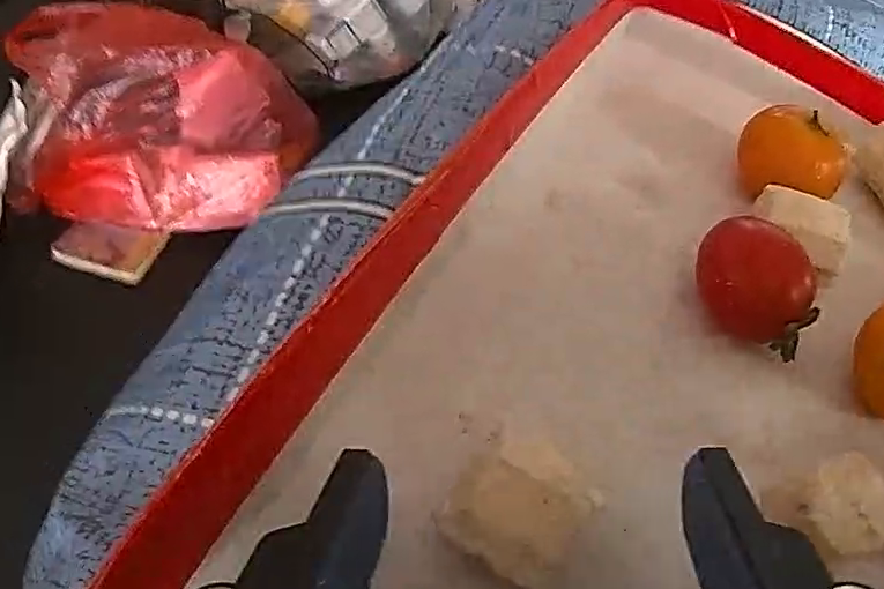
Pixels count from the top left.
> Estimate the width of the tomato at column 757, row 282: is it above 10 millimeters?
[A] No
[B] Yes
B
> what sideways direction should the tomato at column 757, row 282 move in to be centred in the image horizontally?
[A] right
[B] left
B
